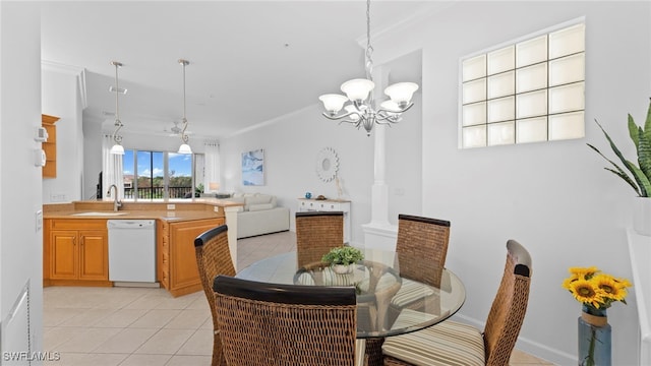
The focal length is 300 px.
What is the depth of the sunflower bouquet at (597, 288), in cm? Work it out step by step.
Edges: (565, 278), (626, 302)
Real span ≈ 35.1 cm
Span in the image = √((626 - 565)² + (302 - 278)²) = 66 px
Depth = focal length × real span / span in the image = 300 × 35.1 / 66 = 159.5 cm
